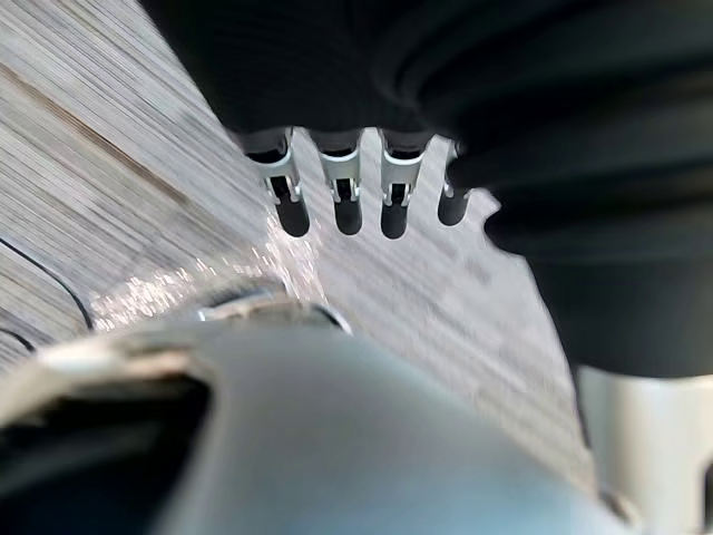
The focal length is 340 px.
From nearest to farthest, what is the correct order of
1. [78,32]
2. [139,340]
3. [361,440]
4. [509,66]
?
[509,66] < [361,440] < [139,340] < [78,32]

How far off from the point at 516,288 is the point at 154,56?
73.6cm

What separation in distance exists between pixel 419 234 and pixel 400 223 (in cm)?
45.1

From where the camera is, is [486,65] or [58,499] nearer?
[486,65]

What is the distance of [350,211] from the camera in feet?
0.594

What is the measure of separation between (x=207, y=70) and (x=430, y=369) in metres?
0.624

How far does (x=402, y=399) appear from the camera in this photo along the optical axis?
0.080 m

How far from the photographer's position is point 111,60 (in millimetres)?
497

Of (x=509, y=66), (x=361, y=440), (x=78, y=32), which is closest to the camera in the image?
(x=509, y=66)

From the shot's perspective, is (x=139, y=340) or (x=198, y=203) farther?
(x=198, y=203)

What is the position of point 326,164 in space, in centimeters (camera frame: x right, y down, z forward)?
(-1.6, -4.7, 14.0)

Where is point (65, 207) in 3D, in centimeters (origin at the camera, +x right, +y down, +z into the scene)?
(-43.1, -10.0, 48.4)

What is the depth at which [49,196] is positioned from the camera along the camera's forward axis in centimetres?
47.9

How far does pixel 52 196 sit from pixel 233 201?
0.242m

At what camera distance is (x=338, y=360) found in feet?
0.297

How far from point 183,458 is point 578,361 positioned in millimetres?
89

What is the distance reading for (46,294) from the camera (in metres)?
0.479

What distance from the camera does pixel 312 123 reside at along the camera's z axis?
0.073m

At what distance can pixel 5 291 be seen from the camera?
1.532 ft

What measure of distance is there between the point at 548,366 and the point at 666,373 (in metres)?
0.753

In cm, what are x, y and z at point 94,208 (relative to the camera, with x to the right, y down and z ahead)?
(-39.5, -10.0, 49.2)

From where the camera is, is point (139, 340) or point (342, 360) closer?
point (342, 360)

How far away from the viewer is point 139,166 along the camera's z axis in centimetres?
50.6
